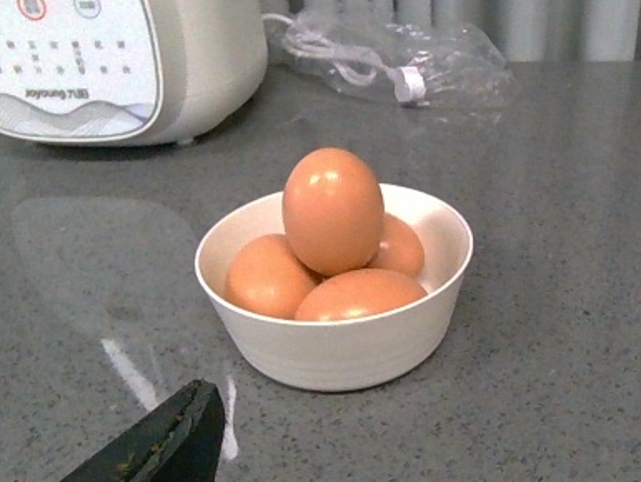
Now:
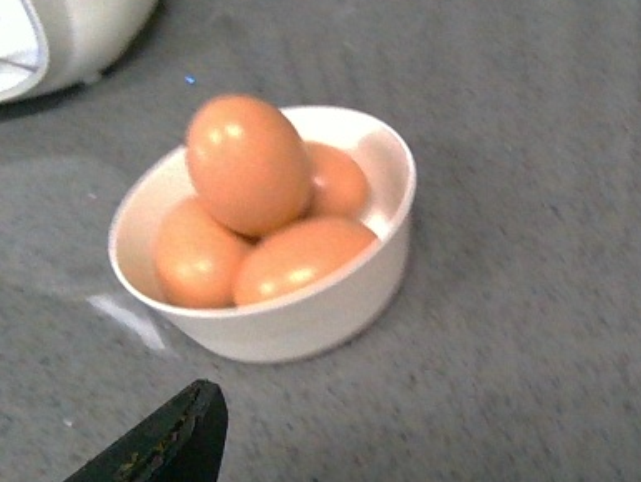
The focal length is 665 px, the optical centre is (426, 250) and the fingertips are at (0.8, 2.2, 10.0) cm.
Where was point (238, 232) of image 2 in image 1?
[309, 267]
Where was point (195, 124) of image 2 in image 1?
[297, 166]
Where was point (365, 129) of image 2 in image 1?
[431, 208]
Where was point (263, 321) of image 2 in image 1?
[318, 337]
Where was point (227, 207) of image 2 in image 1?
[306, 242]
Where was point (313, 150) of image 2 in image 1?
[383, 218]
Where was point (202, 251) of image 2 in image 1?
[273, 275]
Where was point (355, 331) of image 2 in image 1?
[391, 377]
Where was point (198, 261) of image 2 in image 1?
[268, 282]
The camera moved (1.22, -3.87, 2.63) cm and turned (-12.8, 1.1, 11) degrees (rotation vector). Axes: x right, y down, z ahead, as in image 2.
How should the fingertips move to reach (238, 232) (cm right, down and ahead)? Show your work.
In image 1: (309, 267)
Lens distortion: small
Without the rotation = (309, 267) rotated by (12.8, -1.1, -11) degrees = (285, 141)
Shift in y = 141 − 232 = -91 px
Pixels from centre = 141 − 250 = -109 px
Depth = (focal length × move down − pixels from centre × move ahead) ÷ shift = (665 × (-3.87) − (-109) × 2.63) ÷ (-91) = (-2573.55 − (-286.67)) ÷ (-91) = -2286.88 ÷ (-91) = 25.1 cm
Right of the camera = (x − centre x) × depth ÷ focal length = (238 − 426) × 25.1 ÷ 665 = -7.1 cm
Down from the camera = (y − centre y) × depth ÷ focal length = (232 − 250) × 25.1 ÷ 665 = -0.7 cm
From the fingertips = (right, down, depth) − fingertips = (-7.1, -0.7, 25.1) − (0.8, 2.2, 10.0) = (-7.9, -2.9, 15.1) cm
If I closed now, would that point be between the fingertips? no
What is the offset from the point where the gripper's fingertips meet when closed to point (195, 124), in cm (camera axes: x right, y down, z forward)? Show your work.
In image 1: (297, 166)
Lens distortion: small
Without the rotation = (297, 166) rotated by (12.8, -1.1, -11) degrees = (248, 38)
Shift in y = 38 − 124 = -86 px
Pixels from centre = 38 − 250 = -212 px
Depth = (focal length × move down − pixels from centre × move ahead) ÷ shift = (665 × (-3.87) − (-212) × 2.63) ÷ (-86) = (-2573.55 − (-557.56)) ÷ (-86) = -2015.99 ÷ (-86) = 23.4 cm
Right of the camera = (x − centre x) × depth ÷ focal length = (195 − 426) × 23.4 ÷ 665 = -8.1 cm
Down from the camera = (y − centre y) × depth ÷ focal length = (124 − 250) × 23.4 ÷ 665 = -4.4 cm
From the fingertips = (right, down, depth) − fingertips = (-8.1, -4.4, 23.4) − (0.8, 2.2, 10.0) = (-8.9, -6.6, 13.4) cm
If I closed now, would that point be between the fingertips? no
